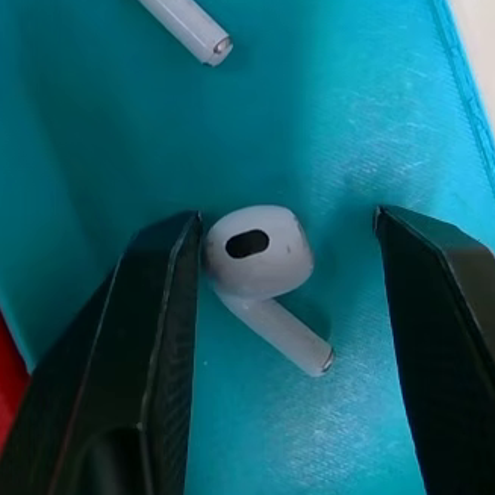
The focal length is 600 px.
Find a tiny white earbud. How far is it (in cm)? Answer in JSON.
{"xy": [256, 261], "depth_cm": 9.4}
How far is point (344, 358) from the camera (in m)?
0.104
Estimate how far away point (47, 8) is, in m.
0.101
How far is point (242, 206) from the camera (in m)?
0.104
